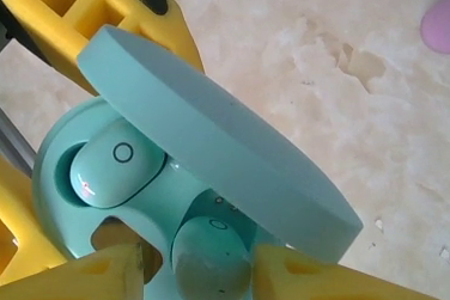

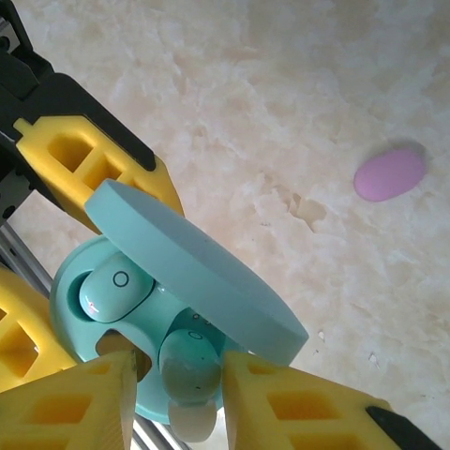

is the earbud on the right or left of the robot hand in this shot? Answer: Left.
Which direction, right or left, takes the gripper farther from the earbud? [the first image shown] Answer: Right.
